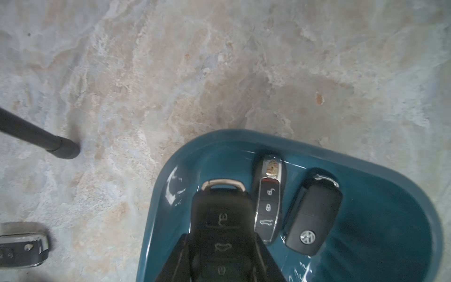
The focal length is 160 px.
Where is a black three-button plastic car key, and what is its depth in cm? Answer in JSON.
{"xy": [221, 233], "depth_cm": 7.6}
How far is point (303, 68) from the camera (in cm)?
14.0
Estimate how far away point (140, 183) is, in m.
0.172
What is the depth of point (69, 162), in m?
0.177
